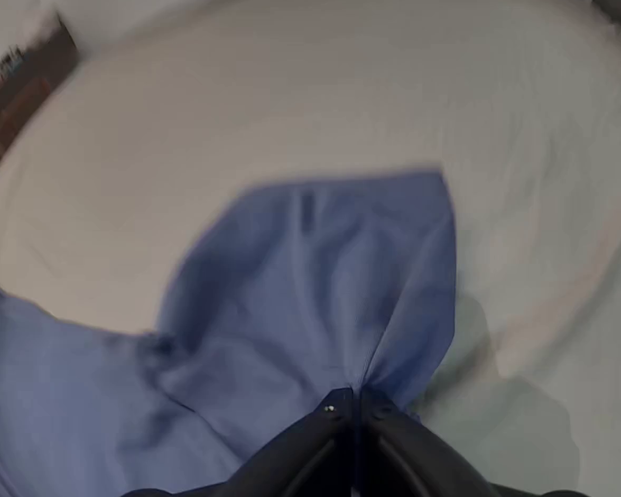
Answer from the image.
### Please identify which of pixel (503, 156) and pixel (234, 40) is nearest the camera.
Pixel (503, 156).

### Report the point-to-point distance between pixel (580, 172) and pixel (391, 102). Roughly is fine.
~167 millimetres.

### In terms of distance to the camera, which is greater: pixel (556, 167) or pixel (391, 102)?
Pixel (391, 102).

